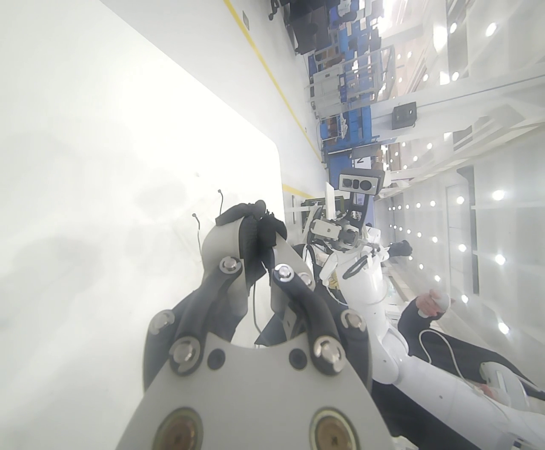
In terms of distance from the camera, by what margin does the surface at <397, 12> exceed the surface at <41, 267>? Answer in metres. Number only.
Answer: 4.022
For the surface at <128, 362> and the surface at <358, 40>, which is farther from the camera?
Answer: surface at <358, 40>
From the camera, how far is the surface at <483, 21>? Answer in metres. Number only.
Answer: 3.595
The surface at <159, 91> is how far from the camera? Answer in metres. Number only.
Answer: 0.292
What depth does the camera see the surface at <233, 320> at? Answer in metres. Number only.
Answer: 0.093
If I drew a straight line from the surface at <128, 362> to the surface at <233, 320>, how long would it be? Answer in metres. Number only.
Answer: 0.231
